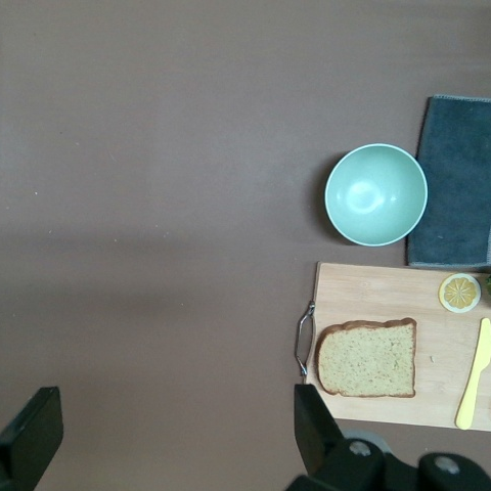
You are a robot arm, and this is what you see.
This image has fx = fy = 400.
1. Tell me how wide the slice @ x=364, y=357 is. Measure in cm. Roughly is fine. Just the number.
14
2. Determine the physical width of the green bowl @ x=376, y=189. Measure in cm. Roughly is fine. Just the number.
13
